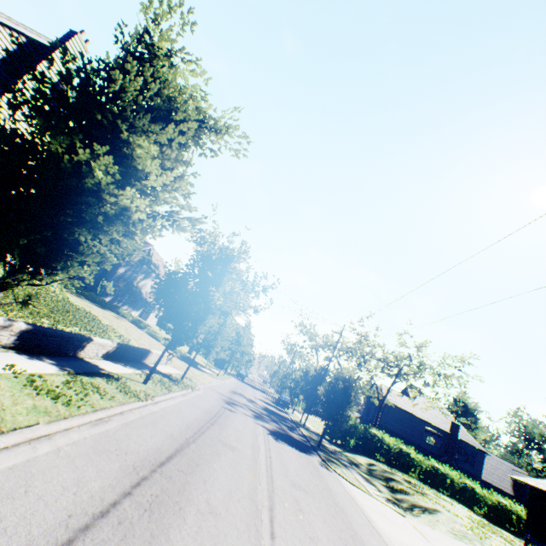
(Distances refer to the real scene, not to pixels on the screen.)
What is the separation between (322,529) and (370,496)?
8702 millimetres

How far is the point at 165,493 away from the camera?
5.05 meters

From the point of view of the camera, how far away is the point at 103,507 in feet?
13.0

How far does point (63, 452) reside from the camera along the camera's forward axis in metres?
4.68

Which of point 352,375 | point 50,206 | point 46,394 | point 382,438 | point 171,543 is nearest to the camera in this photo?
point 50,206

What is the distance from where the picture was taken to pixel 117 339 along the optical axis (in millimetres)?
18844

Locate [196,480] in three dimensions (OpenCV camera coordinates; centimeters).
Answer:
(-170, 464, 609)

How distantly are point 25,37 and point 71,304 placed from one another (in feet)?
50.5

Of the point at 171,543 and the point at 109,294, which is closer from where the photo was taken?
the point at 171,543

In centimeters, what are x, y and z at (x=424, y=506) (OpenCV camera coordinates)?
(914, 1408, 1647)

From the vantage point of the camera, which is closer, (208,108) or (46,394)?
(208,108)

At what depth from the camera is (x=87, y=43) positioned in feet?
51.5

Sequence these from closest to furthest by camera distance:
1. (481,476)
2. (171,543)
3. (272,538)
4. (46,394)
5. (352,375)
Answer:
(171,543) < (272,538) < (46,394) < (352,375) < (481,476)

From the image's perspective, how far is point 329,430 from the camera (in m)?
30.5

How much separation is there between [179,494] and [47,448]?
97.4 inches

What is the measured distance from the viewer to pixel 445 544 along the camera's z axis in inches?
464

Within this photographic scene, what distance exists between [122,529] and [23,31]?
20139 mm

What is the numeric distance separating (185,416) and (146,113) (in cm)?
1014

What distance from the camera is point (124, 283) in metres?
34.6

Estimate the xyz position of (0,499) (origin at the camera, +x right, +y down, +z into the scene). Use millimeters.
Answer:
(-3241, 2693, 3246)

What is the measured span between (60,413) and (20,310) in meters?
9.49

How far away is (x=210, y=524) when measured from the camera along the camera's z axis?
4.84 m

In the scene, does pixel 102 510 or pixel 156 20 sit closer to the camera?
pixel 102 510
